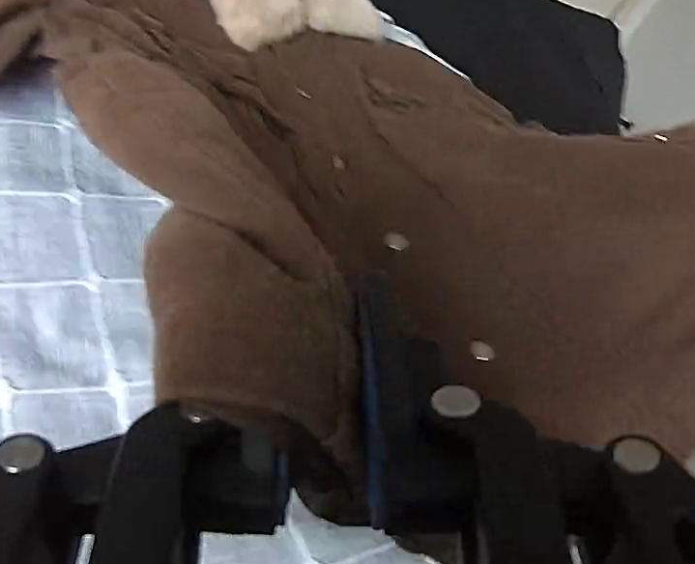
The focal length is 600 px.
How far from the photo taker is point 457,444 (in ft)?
0.24

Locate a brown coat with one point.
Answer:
[273, 114]

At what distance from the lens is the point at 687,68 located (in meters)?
2.03

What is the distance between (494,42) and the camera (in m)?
0.85

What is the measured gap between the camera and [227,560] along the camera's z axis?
0.806 ft
